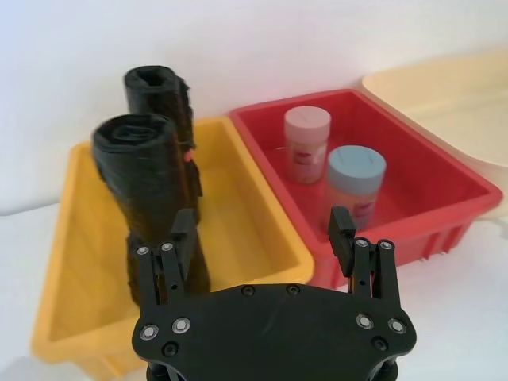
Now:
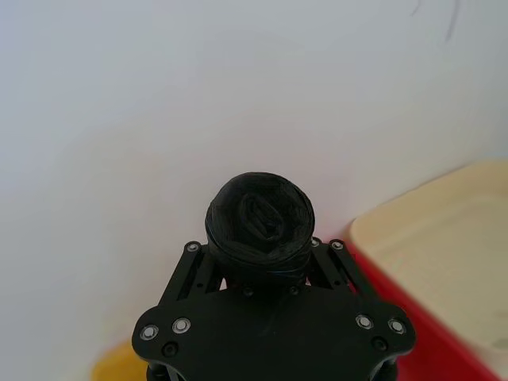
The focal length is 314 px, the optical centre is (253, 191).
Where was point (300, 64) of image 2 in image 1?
out of view
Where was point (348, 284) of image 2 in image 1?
on the gripper
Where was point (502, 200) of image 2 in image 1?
out of view
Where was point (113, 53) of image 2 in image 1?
out of view
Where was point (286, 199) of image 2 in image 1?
moved
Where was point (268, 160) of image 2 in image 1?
out of view
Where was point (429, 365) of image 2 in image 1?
[419, 193]
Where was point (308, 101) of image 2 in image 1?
out of view
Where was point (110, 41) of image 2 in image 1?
out of view
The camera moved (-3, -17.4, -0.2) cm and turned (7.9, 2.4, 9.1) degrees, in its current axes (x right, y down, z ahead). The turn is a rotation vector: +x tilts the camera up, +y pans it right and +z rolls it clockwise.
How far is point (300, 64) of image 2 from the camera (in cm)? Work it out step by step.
Same point in image 1: out of view, so can't triangulate
Depth by eye ~ 31.9 cm
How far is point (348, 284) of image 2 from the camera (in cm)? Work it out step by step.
Same point in image 1: it moves with the camera, so can't triangulate
Depth by eye ~ 13.7 cm
